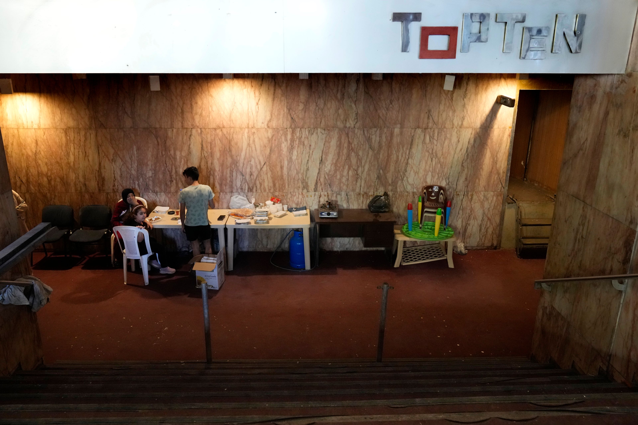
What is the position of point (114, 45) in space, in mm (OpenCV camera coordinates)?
(-1665, -1359, 3869)

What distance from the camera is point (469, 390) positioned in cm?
351

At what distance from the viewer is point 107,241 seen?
7945 millimetres

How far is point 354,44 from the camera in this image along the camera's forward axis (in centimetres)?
396

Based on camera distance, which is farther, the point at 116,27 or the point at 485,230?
the point at 485,230

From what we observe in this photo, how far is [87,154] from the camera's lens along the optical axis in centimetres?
773

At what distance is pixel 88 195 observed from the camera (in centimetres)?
793

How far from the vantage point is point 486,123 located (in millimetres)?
7668

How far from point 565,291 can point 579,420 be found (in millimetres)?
1857

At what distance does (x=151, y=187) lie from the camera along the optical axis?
311 inches

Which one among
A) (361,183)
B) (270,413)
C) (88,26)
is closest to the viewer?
(270,413)

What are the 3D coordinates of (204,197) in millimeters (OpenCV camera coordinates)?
(-1676, -215, 6965)

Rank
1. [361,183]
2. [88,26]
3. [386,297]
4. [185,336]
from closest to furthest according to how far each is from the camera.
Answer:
[88,26] < [386,297] < [185,336] < [361,183]

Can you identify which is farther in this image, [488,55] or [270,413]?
[488,55]

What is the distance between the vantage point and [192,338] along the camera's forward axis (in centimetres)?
555

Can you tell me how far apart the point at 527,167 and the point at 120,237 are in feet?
27.6

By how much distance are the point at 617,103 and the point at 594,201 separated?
840 mm

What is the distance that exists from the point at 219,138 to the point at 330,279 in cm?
289

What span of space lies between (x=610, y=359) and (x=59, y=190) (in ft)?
26.1

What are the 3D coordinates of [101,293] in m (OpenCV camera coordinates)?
(-3.04, 1.13, 6.66)

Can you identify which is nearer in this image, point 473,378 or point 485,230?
point 473,378

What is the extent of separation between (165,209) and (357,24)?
16.5ft

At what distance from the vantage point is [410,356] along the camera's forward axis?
17.2 feet
